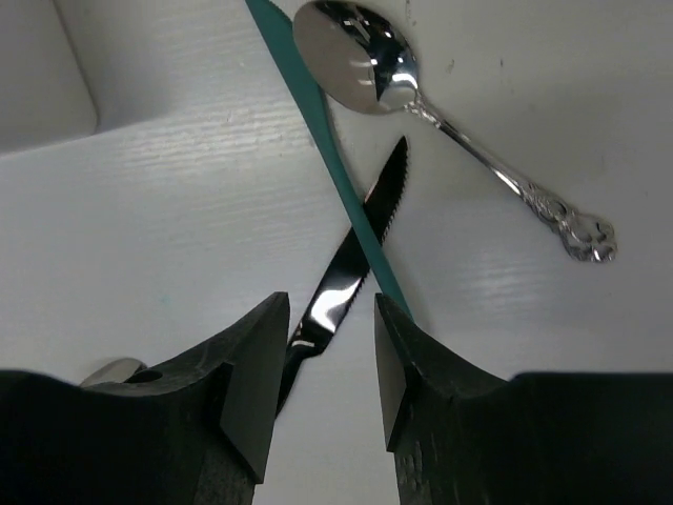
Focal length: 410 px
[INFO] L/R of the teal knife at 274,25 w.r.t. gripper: Left.
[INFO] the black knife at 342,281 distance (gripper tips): 6 cm.
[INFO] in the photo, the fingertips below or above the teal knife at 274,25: Below.
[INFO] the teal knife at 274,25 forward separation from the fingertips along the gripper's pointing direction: 9 cm.
